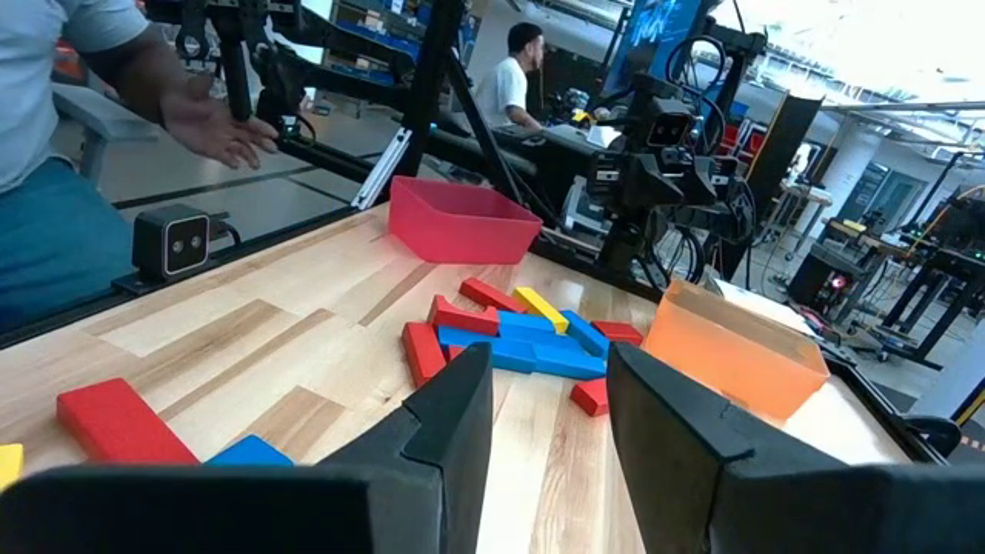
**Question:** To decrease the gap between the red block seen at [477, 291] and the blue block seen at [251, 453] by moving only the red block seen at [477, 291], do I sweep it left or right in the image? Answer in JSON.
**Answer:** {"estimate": "left"}

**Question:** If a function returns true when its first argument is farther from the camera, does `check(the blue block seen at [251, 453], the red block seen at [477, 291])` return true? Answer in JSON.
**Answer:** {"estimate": "no"}

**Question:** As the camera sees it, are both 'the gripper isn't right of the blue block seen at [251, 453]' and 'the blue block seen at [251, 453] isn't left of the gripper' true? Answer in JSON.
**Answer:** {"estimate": "no"}

